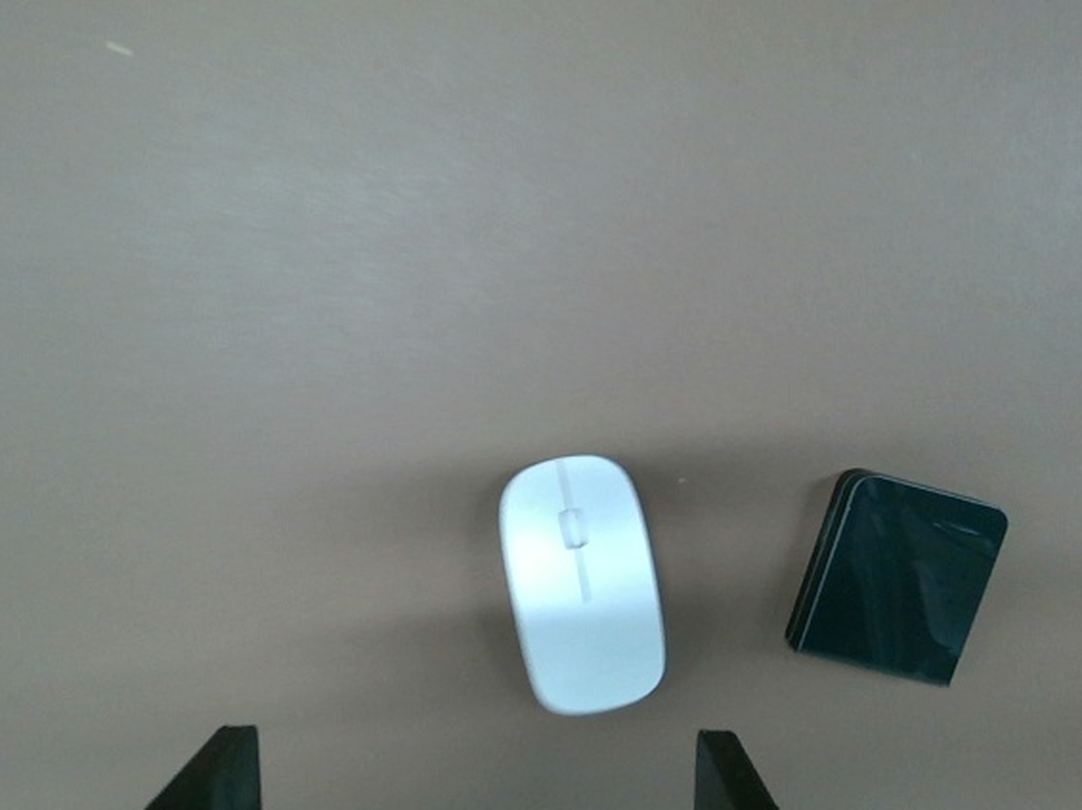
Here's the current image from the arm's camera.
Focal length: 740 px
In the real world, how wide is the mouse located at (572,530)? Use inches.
2.4
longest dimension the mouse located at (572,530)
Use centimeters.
11.2
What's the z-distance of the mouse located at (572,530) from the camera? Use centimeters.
30.3
